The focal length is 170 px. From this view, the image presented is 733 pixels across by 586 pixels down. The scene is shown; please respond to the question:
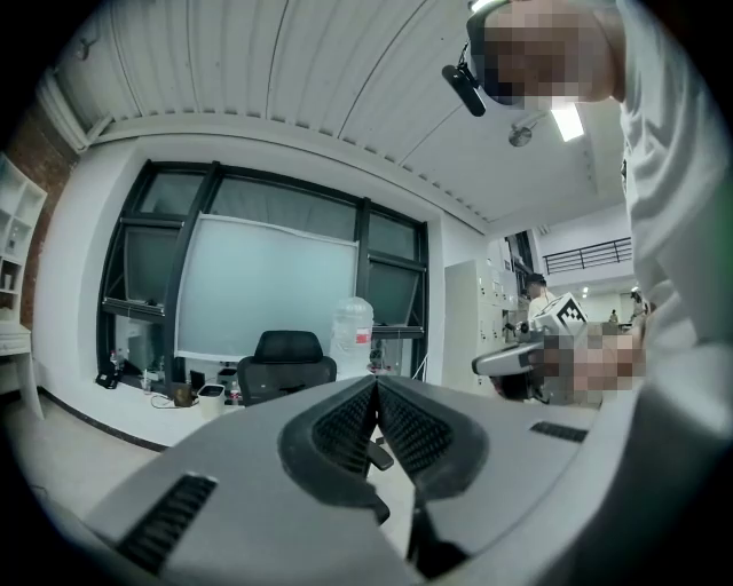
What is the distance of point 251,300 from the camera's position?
4.402 ft

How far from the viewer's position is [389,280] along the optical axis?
6.683 ft

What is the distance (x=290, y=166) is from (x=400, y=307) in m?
2.00

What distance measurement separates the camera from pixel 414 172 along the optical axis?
5.847ft

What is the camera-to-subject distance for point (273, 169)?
1424mm

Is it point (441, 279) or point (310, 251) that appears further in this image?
point (441, 279)

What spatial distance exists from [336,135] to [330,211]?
0.81m

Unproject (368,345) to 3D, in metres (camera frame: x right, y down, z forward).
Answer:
(-0.014, 0.348, 1.106)

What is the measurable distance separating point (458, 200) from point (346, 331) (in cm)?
240.2

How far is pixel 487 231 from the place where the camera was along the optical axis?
8.532ft

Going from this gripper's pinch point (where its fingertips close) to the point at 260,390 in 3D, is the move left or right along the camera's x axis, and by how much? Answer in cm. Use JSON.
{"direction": "left", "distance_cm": 55.2}

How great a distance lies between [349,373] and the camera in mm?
1016

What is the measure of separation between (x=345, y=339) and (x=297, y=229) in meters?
1.30

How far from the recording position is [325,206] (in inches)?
72.97

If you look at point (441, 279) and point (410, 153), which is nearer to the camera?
point (410, 153)

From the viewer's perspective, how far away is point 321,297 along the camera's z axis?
1.65m

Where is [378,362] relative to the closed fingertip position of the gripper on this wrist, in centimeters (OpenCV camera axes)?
(9.7, 84.8, 201.7)

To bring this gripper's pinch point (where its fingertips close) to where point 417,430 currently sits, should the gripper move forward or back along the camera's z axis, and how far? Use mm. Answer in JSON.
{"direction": "back", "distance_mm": 43}

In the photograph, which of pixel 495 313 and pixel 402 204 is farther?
pixel 402 204

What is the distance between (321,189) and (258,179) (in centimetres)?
70.1

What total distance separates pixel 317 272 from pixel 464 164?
2.01 meters

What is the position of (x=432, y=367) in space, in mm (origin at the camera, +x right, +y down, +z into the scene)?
(741, 909, 1910)

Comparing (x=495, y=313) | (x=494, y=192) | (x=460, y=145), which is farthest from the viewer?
(x=494, y=192)

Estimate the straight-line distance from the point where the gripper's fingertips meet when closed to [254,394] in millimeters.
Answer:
926

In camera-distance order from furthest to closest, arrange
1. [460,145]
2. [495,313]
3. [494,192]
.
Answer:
1. [494,192]
2. [495,313]
3. [460,145]

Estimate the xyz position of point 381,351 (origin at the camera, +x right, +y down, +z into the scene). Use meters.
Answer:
(0.149, 0.769, 2.148)

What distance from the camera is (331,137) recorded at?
1354 millimetres
